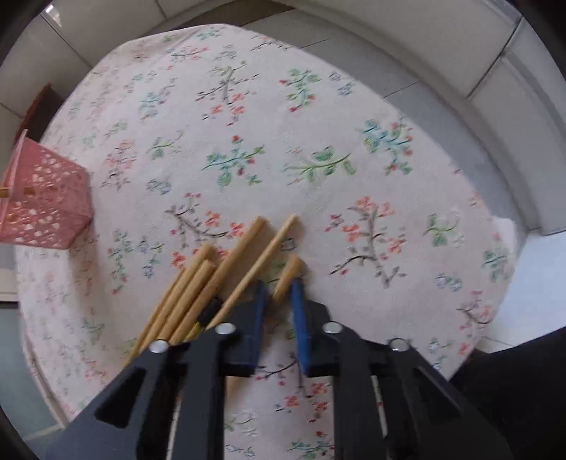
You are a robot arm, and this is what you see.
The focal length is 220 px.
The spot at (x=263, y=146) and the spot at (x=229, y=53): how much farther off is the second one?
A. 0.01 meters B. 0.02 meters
B.
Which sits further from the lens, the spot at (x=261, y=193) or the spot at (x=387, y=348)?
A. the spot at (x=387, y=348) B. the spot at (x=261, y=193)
B.
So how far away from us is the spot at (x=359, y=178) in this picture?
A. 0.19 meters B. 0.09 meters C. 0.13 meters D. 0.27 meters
C.
